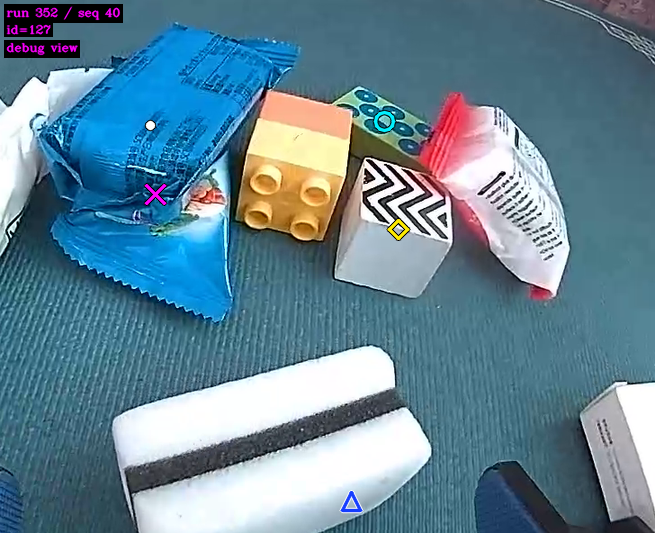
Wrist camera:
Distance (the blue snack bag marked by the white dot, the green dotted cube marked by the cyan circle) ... 11.1 cm
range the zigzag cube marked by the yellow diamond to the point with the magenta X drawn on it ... 7.1 cm
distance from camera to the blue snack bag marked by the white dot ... 14.2 cm
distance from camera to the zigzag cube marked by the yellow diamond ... 16.3 cm
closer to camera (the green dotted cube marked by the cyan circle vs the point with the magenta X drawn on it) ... The point with the magenta X drawn on it
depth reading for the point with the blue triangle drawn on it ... 10.4 cm
